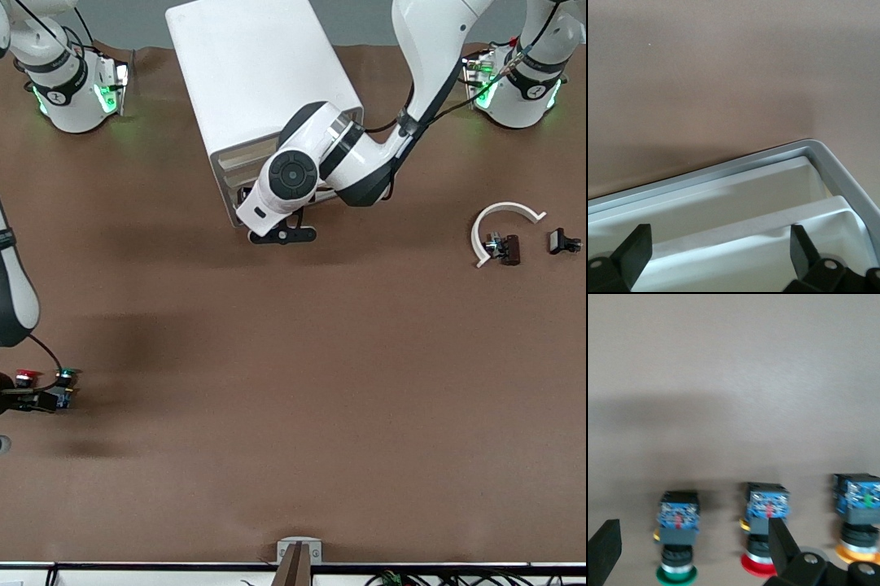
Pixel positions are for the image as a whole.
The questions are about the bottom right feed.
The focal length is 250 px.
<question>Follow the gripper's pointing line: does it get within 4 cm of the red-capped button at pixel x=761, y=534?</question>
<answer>Nope</answer>
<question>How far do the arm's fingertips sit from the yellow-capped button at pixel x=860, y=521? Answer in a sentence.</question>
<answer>Distance is 15.1 cm.</answer>
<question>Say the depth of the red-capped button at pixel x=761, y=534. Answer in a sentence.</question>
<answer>That's 22.2 cm.</answer>
